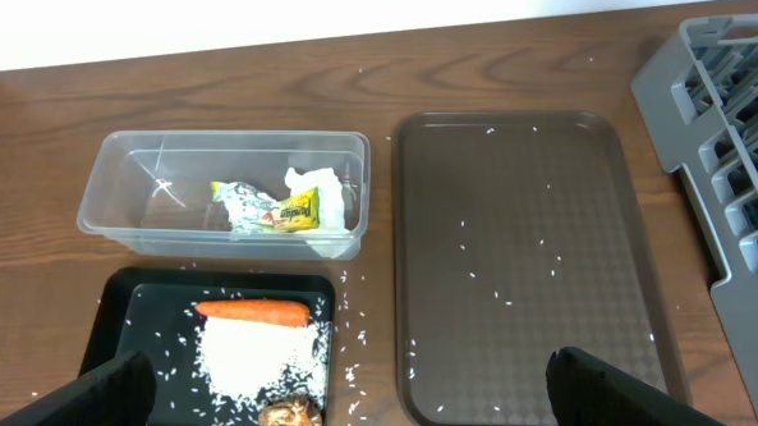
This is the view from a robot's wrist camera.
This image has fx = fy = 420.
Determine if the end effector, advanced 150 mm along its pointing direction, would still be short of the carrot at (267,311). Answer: yes
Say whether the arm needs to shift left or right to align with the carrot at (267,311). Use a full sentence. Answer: Relative to my fingers, the carrot at (267,311) is on my left.
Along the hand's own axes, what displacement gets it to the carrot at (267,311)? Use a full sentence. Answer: The fingertips will meet the carrot at (267,311) after a gripper-frame move of 95 mm to the left, 224 mm down and 306 mm forward.
